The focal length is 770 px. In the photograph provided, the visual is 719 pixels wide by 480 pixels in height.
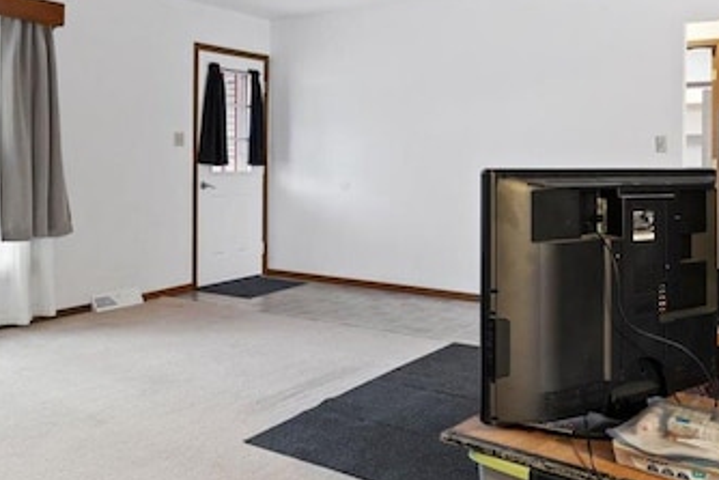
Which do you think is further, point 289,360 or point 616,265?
point 289,360

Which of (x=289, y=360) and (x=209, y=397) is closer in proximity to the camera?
(x=209, y=397)

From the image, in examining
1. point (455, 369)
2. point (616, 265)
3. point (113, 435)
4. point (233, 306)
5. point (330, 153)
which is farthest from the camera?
point (330, 153)

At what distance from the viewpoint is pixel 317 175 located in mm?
7104

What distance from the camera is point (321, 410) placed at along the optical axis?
11.7 ft

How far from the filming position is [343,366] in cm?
430

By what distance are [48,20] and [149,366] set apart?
8.09 ft

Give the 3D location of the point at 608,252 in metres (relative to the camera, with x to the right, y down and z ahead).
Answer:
(0.53, 0.02, 1.74)

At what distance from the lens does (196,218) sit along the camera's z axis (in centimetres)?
653

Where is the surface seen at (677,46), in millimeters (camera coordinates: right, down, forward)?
(2164, -1347, 5531)

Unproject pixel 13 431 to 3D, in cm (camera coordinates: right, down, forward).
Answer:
(-144, 80, 312)

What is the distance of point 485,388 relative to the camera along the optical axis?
1699 millimetres

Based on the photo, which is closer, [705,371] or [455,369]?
[705,371]

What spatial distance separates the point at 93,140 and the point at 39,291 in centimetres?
118

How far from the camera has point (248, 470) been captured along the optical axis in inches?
113

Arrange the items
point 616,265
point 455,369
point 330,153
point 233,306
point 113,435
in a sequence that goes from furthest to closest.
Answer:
point 330,153, point 233,306, point 455,369, point 113,435, point 616,265

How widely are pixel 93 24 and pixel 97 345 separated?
241cm

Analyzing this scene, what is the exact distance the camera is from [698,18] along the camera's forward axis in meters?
5.45

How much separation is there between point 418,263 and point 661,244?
4803mm

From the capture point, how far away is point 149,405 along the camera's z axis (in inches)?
138

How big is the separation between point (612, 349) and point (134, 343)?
3.47 metres

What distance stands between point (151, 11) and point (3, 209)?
2119 millimetres

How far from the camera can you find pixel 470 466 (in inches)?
118
